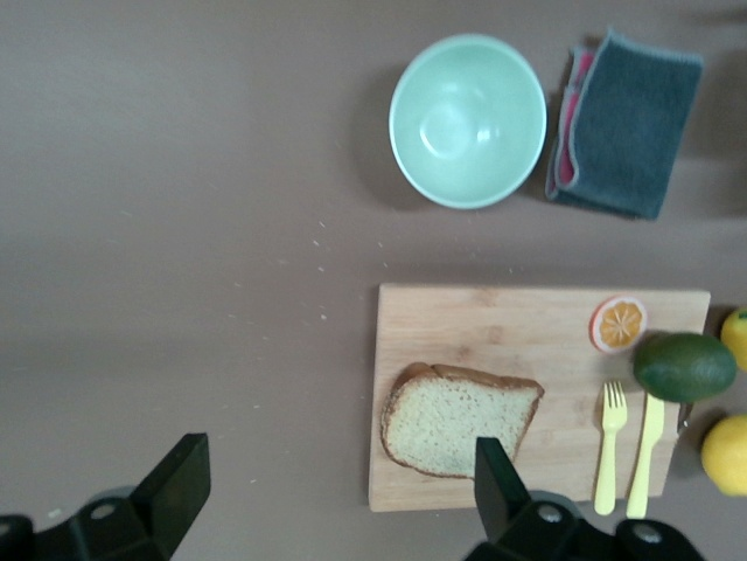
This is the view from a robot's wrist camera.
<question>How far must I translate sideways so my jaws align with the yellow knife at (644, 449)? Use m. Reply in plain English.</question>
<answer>Relative to the jaws, the side-to-side position of the yellow knife at (644, 449) is 0.297 m right.</answer>
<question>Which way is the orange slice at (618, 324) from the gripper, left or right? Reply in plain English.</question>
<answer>With respect to the fingers, the orange slice at (618, 324) is located on the right.</answer>
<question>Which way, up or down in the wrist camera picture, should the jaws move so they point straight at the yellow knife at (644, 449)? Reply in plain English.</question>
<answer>Going by the hand-eye camera, the hand must shift toward the yellow knife at (644, 449) down.</answer>
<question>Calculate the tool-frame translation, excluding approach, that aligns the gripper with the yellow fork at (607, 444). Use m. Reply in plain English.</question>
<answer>The sideways and vertical offset from the gripper's axis to the yellow fork at (607, 444) is 0.253 m right and 0.143 m down.</answer>
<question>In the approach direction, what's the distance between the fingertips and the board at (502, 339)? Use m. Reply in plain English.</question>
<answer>The approach-axis offset between the TCP and the board at (502, 339) is 0.259 m.</answer>
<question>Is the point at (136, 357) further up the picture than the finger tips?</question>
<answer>Yes.</answer>
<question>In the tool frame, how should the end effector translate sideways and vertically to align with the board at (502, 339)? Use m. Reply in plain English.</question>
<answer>The alignment correction needed for the board at (502, 339) in the gripper's frame is 0.132 m right and 0.024 m down.</answer>
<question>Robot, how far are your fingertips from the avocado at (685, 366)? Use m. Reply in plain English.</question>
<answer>Distance from the claw tips to the avocado at (685, 366) is estimated at 0.361 m.</answer>
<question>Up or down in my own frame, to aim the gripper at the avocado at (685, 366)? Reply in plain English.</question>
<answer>In the tool frame, the vertical direction toward the avocado at (685, 366) is down.</answer>
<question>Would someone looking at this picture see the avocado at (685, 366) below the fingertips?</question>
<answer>No.</answer>
